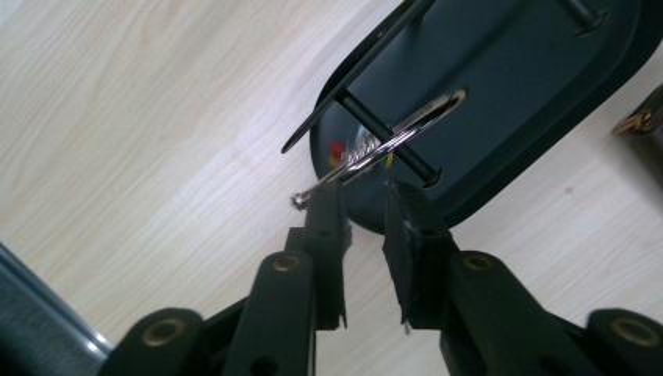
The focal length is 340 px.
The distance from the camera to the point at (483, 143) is 28.0 centimetres.
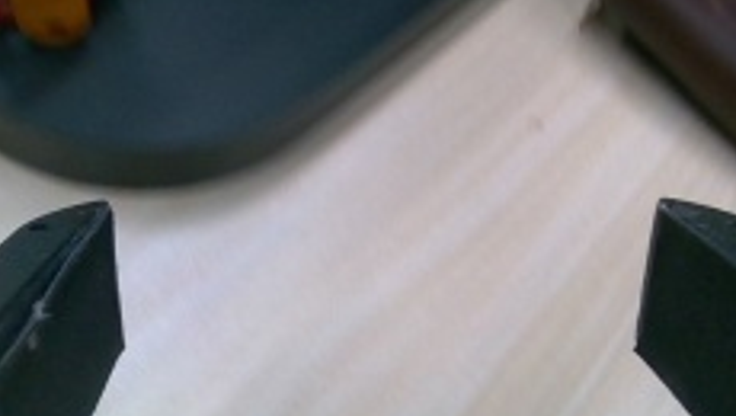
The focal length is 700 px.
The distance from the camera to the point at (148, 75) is 22.2 centimetres.
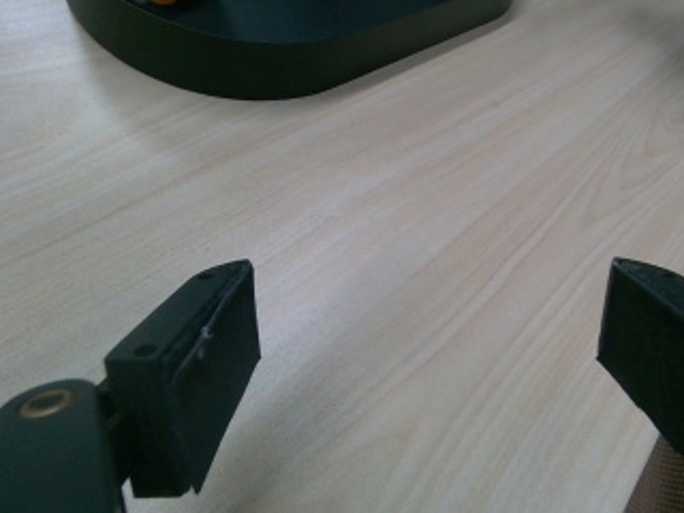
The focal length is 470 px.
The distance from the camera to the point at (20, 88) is 18.6 centimetres.
